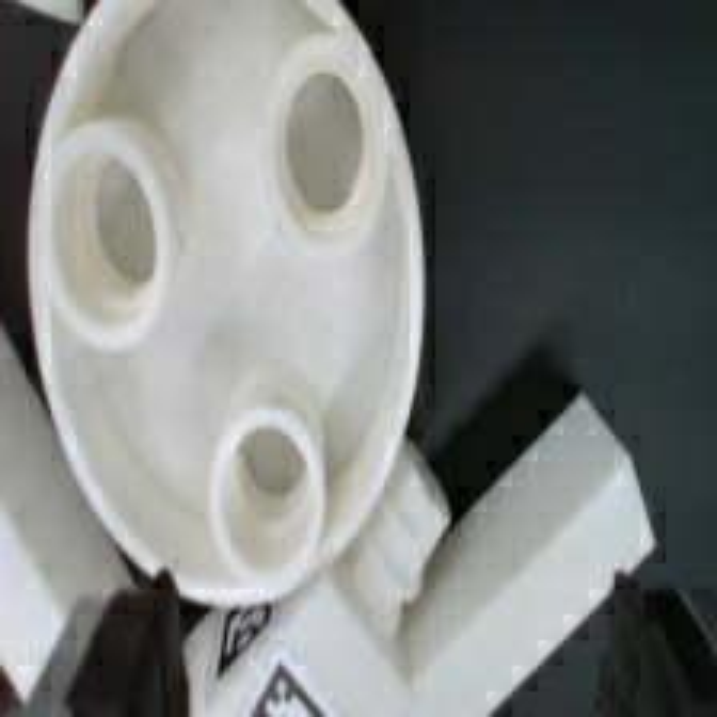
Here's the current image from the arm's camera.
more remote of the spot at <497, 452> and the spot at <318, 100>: the spot at <497, 452>
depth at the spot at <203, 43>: 13.9 cm
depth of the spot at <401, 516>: 15.2 cm
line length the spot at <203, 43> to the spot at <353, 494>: 8.4 cm
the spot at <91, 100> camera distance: 12.9 cm
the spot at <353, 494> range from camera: 15.2 cm
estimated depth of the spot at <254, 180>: 14.7 cm
